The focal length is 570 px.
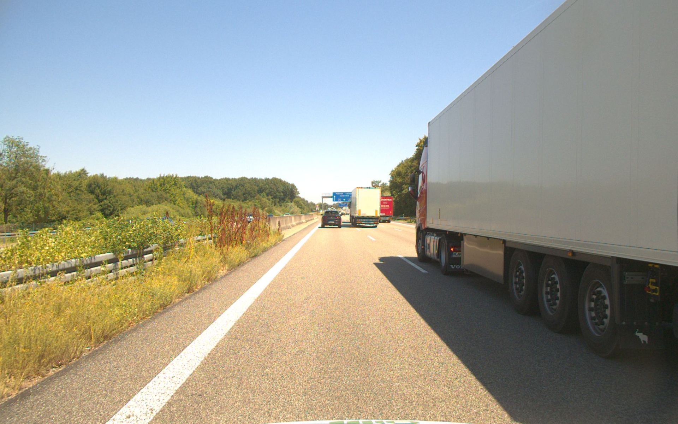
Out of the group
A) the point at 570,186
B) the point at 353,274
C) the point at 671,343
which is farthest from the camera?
the point at 353,274

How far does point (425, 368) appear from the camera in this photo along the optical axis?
5.63 metres

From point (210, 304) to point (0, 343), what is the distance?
3959mm

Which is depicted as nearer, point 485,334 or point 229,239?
point 485,334

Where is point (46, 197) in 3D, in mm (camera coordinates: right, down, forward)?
(-31417, -1125, 60162)

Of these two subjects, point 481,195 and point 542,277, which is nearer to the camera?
point 542,277

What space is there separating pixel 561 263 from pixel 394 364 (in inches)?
118

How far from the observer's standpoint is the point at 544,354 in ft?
20.2

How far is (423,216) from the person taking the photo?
1793 centimetres

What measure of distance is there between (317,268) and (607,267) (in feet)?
31.7

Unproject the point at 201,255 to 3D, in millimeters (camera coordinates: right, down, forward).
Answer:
(-3430, 1070, 13627)

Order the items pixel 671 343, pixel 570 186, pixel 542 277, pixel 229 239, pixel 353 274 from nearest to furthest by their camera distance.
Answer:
pixel 671 343, pixel 570 186, pixel 542 277, pixel 353 274, pixel 229 239

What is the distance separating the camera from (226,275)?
1325 cm

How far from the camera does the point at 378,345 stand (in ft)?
21.3

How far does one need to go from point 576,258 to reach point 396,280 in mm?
5735

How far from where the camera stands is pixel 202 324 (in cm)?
761

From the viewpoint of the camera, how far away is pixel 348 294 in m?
10.6

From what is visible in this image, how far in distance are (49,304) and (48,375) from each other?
1.24 metres

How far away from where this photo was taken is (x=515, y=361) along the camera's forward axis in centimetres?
584

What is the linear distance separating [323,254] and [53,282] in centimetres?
1358

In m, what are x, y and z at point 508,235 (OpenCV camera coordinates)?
(2.67, 0.42, 9.30)

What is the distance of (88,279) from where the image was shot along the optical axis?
25.8ft
